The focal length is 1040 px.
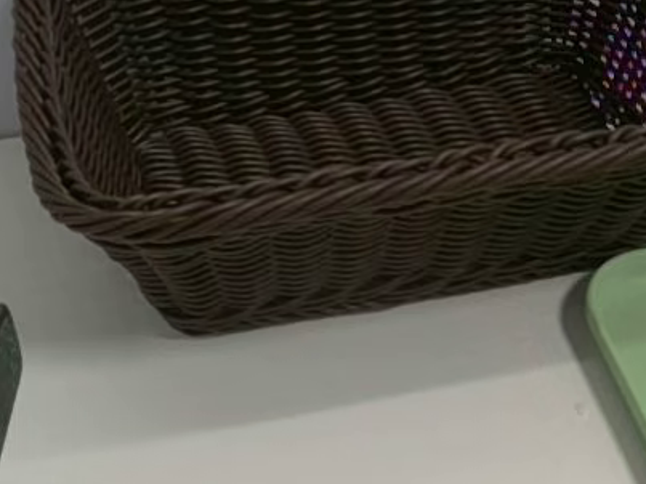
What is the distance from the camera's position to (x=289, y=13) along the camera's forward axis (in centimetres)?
51.0

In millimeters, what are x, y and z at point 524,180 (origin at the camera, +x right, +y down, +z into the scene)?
(70, -20, 363)

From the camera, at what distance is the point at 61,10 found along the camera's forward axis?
0.460m

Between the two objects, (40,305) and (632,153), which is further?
(40,305)

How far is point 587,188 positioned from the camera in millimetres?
394

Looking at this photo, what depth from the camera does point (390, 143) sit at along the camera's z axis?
514mm

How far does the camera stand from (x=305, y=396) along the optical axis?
414 mm

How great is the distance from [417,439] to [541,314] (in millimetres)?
87

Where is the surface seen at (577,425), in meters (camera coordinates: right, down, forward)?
(0.099, 0.072, 0.398)

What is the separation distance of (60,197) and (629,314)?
0.238 metres

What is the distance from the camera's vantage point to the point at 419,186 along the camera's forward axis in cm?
35.7

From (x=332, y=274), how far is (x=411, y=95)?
0.158m

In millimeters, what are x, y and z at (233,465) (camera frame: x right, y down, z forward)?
(-34, 86, 389)

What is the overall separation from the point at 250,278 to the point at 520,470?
126 mm

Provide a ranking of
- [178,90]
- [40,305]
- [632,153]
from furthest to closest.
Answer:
[178,90] → [40,305] → [632,153]

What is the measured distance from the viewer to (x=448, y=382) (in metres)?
0.417

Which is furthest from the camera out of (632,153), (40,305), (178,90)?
(178,90)

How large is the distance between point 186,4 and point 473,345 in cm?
20.9

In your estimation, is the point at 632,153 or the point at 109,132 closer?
the point at 632,153

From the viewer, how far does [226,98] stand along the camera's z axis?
52.7 centimetres

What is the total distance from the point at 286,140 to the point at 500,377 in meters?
0.169

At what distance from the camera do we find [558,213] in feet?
1.345
